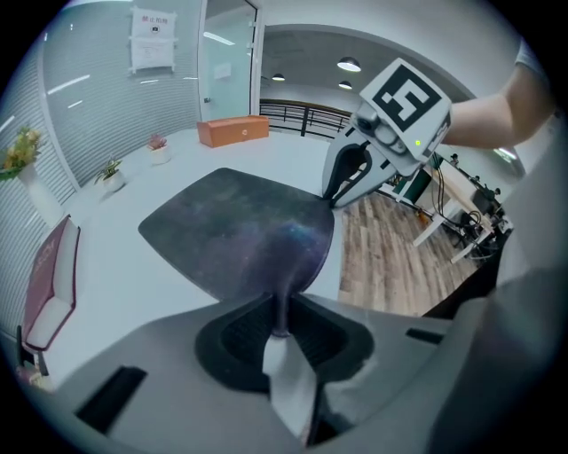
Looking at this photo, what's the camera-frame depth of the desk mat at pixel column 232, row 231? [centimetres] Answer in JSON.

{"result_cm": 15.6}

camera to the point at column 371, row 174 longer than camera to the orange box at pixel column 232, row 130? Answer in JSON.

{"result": false}

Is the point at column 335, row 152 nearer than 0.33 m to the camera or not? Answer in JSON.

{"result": true}

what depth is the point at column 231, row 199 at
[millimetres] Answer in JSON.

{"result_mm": 199}

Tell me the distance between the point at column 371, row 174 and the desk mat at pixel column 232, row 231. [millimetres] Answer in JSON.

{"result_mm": 188}

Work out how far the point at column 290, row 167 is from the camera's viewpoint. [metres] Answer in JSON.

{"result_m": 0.301}

